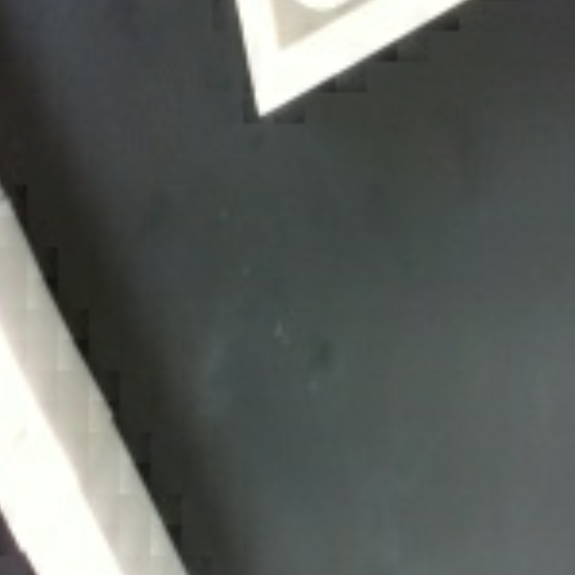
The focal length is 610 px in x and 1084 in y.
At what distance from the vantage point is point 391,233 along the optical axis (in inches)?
7.59

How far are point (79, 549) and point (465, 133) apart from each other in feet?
0.443

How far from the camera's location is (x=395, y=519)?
0.675ft

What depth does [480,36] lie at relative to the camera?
0.183m

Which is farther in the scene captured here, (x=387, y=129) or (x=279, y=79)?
(x=387, y=129)

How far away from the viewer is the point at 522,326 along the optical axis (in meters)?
0.194

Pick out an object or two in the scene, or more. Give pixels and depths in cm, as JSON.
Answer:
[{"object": "white strip", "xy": [21, 333], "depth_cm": 18.1}]

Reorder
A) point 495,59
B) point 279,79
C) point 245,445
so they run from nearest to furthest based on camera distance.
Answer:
point 279,79 → point 495,59 → point 245,445

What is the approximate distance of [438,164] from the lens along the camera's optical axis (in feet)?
0.620

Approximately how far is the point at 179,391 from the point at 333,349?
52 millimetres

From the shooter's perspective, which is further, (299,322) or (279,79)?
(299,322)

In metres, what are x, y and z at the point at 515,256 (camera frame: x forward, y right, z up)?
(0.191, 0.073, 0.006)

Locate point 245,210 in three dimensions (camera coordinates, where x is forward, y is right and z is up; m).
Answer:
(0.195, -0.013, 0.014)

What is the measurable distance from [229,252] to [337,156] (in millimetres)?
39

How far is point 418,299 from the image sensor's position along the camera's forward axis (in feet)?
0.640

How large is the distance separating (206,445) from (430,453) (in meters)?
0.076

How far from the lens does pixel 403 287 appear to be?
0.640 feet

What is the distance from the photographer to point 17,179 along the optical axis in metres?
0.200
